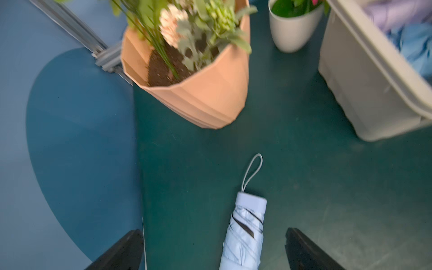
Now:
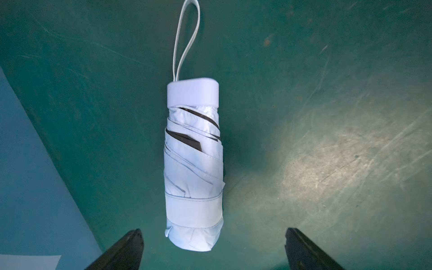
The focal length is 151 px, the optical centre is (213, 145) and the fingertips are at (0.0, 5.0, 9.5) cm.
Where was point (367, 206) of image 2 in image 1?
out of view
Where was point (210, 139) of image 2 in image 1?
[259, 231]
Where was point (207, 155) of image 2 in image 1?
[255, 241]
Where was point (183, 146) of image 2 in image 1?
[242, 230]
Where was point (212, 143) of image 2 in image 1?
[259, 234]
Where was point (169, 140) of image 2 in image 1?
[234, 224]
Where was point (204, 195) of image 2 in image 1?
[250, 266]
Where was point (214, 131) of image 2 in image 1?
[261, 227]
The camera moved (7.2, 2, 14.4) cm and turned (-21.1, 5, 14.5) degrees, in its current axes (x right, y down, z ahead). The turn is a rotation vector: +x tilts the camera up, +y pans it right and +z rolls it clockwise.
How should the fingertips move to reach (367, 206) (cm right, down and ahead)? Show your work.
In image 1: out of view, so can't triangulate
Depth ≈ 14.1 cm
Right of the camera ≈ 14.4 cm
Down from the camera ≈ 5.3 cm
Offset = (right, down, depth) - fingertips = (14.4, 5.3, 14.1) - (0.0, 5.0, 9.5) = (14.4, 0.3, 4.6) cm
Between the fingers? no
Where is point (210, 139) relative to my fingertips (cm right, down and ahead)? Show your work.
In image 1: (259, 231)
Lens distortion: small
Corrected for the turn = (259, 231) rotated by (21.1, -5, -14.5) degrees = (252, 157)
Parallax in x = 252 - 210 = 42 px
Pixels from centre = 252 - 213 = 39 px
Depth = (focal length × move right - pixels from centre × move ahead) / parallax = (151 × 7.2 - 39 × 14.4) / 42 = (1087.2 - 561.6) / 42 = 525.6 / 42 = 12.5 cm
Right of the camera = (x - centre x) × depth / focal length = (210 - 213) × 12.5 / 151 = -0.2 cm
Down from the camera = (y - centre y) × depth / focal length = (139 - 145) × 12.5 / 151 = -0.5 cm
Offset = (right, down, depth) - fingertips = (-0.2, -0.5, 12.5) - (0.0, 5.0, 9.5) = (-0.2, -5.5, 3.0) cm
Between the fingers? no
